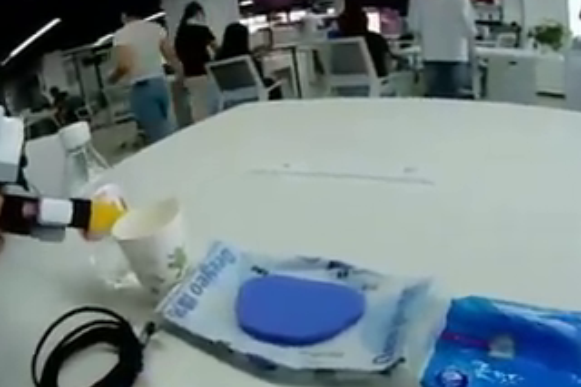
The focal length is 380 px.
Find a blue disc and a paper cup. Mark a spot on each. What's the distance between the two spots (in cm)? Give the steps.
Blue disc: pixel (291, 311), depth ≈ 29.6 cm
Paper cup: pixel (158, 233), depth ≈ 30.2 cm
Gap in the image plane ≈ 12.8 cm
Depth gap = 30.2 − 29.6 = 0.6 cm
Total distance = √(gap in the image plane² + depth gap²) = √(12.8² + 0.6²) = 12.8 cm
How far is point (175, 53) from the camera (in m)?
3.171
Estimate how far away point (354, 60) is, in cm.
253.2
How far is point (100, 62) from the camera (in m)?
4.792
